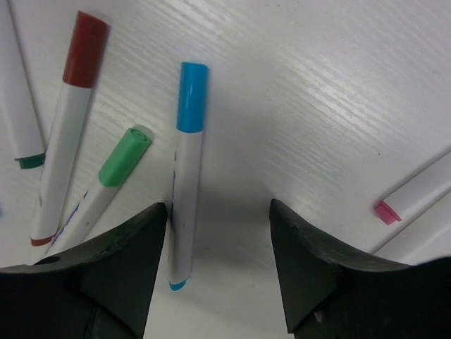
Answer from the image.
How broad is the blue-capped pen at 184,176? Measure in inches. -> 0.5 inches
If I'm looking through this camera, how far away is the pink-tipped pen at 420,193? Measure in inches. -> 5.4 inches
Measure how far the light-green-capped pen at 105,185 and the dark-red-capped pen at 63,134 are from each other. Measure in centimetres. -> 3.1 centimetres
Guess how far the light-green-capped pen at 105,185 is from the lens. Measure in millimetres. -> 138 millimetres
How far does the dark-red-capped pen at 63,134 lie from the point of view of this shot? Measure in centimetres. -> 13.2 centimetres
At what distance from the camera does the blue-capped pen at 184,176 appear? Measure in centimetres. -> 13.7 centimetres
